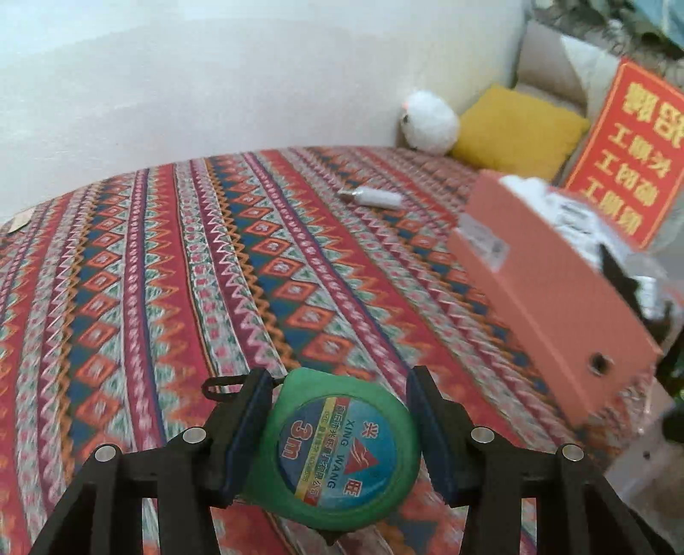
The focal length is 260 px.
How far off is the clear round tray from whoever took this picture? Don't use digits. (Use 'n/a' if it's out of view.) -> n/a
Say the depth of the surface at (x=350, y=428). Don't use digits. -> Nine centimetres
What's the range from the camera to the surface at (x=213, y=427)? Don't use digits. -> Seven centimetres
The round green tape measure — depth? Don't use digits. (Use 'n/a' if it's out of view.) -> Eight centimetres
